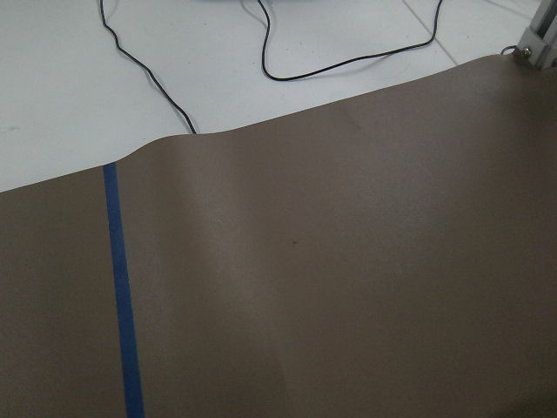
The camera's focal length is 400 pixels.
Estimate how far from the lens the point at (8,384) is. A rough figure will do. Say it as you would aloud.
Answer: twenty-four centimetres
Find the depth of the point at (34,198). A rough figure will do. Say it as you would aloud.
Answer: thirty-one centimetres
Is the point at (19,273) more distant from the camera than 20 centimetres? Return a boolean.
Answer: true
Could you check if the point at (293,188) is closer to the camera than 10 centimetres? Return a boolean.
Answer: false
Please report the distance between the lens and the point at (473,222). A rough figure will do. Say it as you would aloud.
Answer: twenty-eight centimetres
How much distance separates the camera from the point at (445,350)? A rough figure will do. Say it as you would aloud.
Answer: twenty-four centimetres
